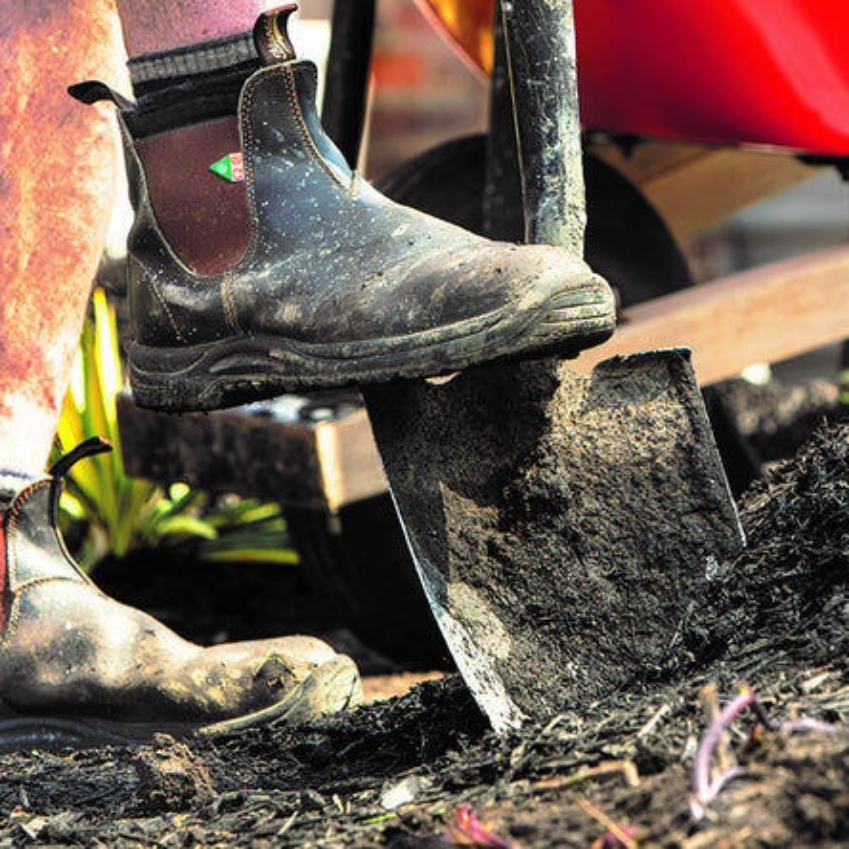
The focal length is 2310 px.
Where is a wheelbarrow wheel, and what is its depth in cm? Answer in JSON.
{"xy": [373, 526], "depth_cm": 167.2}
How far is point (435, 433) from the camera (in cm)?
124.1
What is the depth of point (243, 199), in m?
1.224
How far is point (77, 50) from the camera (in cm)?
136.1
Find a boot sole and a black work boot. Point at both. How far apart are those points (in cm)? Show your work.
Boot sole: at (65, 735), depth ≈ 129.1 cm
Black work boot: at (316, 262), depth ≈ 120.6 cm
Difference in the image plane ≈ 30.5 cm
Depth difference = 129.1 − 120.6 = 8.5 cm
Total distance = √(difference in the image plane² + depth difference²) = √(30.5² + 8.5²) = 31.7 cm
